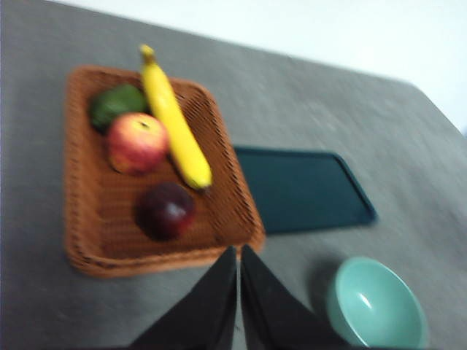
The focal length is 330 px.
how far to the green fruit at (x=117, y=105) from gripper tips in each direction
a: right: 5.9 inches, then up: 0.3 inches, then forward: 12.1 inches
b: left: 5.9 inches, then up: 0.3 inches, then forward: 12.1 inches
Answer: b
can u tell if the red-orange fruit at (x=136, y=142) is left or right of gripper
a: right
b: left
Answer: b
How far must the jaws travel forward to reach the level of the banana?
a: 8.8 inches
b: 12.8 inches
Answer: b
Which direction, left or right, aligns the end effector with the plum?
a: right
b: left
Answer: b
The wicker basket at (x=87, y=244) on the left side of the tool?
a: No
b: Yes
Answer: b
